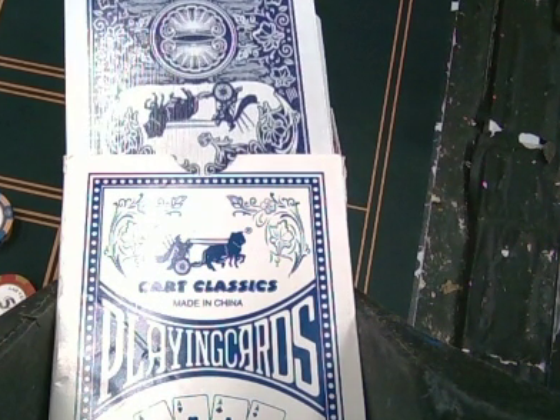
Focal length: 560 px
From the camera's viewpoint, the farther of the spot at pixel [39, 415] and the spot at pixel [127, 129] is the spot at pixel [127, 129].
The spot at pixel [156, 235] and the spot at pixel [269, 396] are 4 cm apart.
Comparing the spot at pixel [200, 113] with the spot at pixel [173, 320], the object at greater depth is the spot at pixel [200, 113].
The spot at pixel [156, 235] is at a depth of 12 cm.
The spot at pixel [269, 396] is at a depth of 11 cm.
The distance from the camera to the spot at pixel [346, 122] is 43 cm.
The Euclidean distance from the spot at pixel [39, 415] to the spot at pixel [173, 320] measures 3 cm.
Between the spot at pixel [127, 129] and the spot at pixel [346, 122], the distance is 31 cm.
